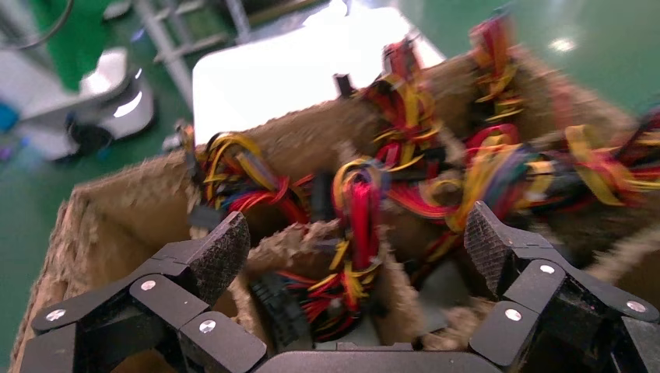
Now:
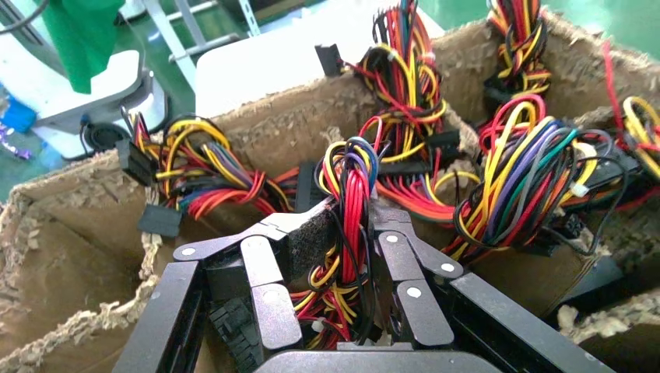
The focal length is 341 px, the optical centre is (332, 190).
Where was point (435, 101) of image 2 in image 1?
[429, 122]
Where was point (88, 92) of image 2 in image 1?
[76, 94]
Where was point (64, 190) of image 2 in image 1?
[117, 193]
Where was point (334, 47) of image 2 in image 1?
[346, 76]
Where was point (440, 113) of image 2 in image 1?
[433, 133]
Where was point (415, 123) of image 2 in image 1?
[412, 140]
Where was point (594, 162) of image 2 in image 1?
[545, 175]
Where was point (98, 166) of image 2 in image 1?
[146, 173]
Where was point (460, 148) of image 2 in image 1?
[447, 161]
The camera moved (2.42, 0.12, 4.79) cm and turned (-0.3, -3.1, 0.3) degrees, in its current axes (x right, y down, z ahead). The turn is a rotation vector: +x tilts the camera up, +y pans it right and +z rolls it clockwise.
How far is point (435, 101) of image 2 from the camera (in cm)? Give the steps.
In image 1: (429, 122)
Lens distortion: small
With the camera's turn undone = (429, 122) rotated by (0.3, 3.1, -0.3) degrees = (449, 118)
Shift in y = 118 - 101 = 17 px
Pixels from centre = 118 - 190 = -72 px
Depth = (focal length * move down - pixels from centre * move ahead) / shift = (341 * 0.12 - (-72) * 4.79) / 17 = (40.92 - (-344.88)) / 17 = 385.8 / 17 = 22.7 cm
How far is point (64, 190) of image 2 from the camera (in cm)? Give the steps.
In image 1: (117, 193)
Lens distortion: small
With the camera's turn undone = (117, 193) rotated by (0.3, 3.1, -0.3) degrees = (142, 192)
Shift in x = 142 - 64 = 78 px
Pixels from centre = 142 - 332 = -190 px
Depth = (focal length * move right - pixels from centre * move ahead) / shift = (341 * 2.42 - (-190) * 4.79) / 78 = (825.22 - (-910.1)) / 78 = 1735.32 / 78 = 22.2 cm
